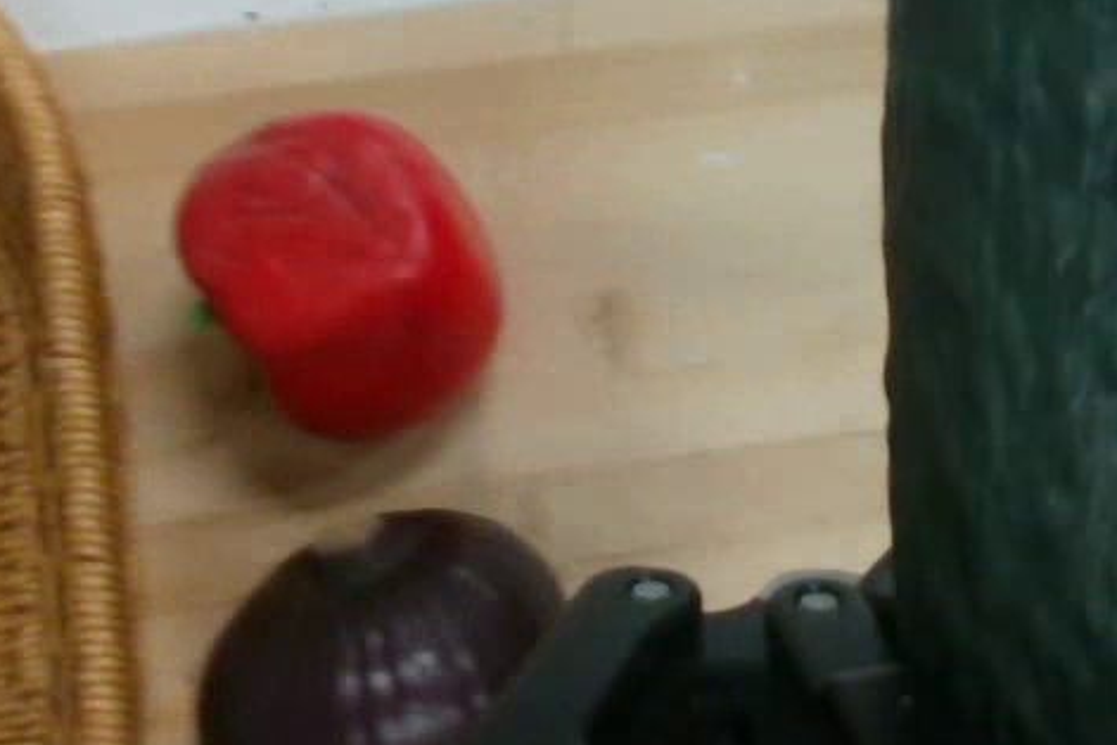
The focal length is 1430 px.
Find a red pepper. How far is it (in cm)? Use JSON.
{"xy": [342, 274], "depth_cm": 32.9}
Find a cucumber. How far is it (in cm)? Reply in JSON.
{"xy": [1056, 250], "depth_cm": 11.8}
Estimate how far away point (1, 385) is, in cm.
37.7
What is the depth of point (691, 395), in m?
0.381
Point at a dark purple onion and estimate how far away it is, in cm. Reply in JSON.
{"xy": [378, 679], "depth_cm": 29.6}
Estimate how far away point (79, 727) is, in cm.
29.3
